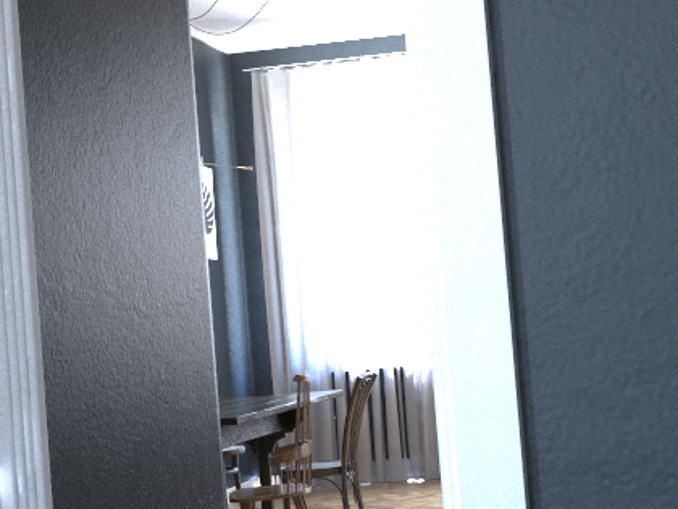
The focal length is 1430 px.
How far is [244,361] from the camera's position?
31.7ft

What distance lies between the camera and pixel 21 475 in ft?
9.19

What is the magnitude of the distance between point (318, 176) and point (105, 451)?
251 inches

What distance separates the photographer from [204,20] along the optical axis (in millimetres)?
9026

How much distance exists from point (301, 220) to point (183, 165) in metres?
5.72

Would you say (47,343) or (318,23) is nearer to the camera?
(47,343)

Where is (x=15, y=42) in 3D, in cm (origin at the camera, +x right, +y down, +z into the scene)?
(-62, -41, 287)

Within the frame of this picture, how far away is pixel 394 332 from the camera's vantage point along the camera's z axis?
9385 mm

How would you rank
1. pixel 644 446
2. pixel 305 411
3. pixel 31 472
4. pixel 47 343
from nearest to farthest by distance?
pixel 644 446, pixel 31 472, pixel 47 343, pixel 305 411

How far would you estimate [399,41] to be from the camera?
957 cm

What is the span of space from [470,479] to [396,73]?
25.8 ft

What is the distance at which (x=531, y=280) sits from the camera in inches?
64.3

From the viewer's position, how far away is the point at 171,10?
388cm

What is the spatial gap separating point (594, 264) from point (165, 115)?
7.56 feet

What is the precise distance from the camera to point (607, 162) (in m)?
1.61

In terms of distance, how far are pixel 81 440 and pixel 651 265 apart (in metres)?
1.82

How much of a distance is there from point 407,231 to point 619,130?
769 centimetres

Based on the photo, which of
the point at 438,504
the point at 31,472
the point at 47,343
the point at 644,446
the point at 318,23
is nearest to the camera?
the point at 644,446

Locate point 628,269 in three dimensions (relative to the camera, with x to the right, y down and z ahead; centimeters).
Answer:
(33, 2, 160)

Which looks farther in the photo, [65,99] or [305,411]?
[305,411]

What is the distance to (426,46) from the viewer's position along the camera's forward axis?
1.64 m

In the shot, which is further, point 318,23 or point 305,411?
point 318,23

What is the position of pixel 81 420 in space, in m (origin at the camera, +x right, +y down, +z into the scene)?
(-0.55, 0.36, 3.15)
